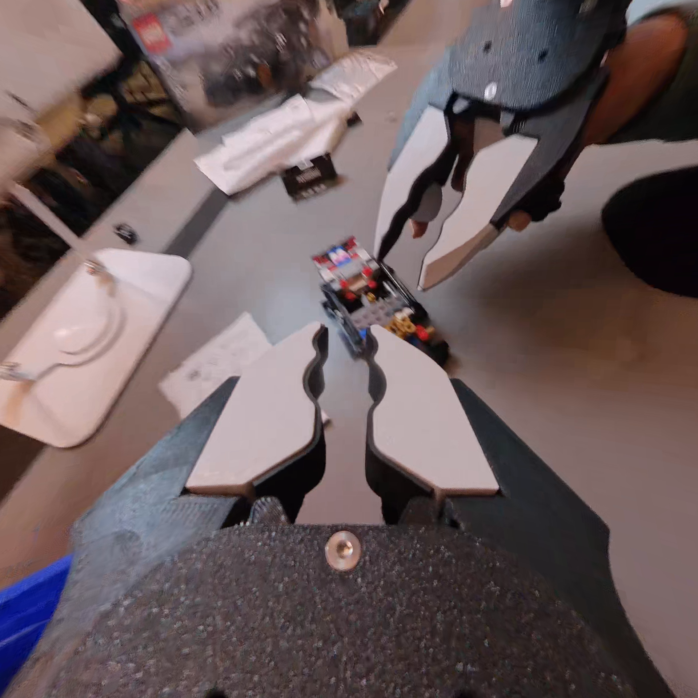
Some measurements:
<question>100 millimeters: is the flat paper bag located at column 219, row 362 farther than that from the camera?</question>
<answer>yes</answer>
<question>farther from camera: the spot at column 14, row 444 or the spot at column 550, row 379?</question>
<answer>the spot at column 14, row 444</answer>
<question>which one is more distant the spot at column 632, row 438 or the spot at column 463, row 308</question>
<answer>the spot at column 463, row 308</answer>
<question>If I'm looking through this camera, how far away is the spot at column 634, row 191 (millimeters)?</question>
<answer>261 millimeters</answer>
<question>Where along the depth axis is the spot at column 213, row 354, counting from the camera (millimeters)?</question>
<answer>281 millimeters</answer>
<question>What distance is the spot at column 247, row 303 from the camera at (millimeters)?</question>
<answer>310 millimeters</answer>
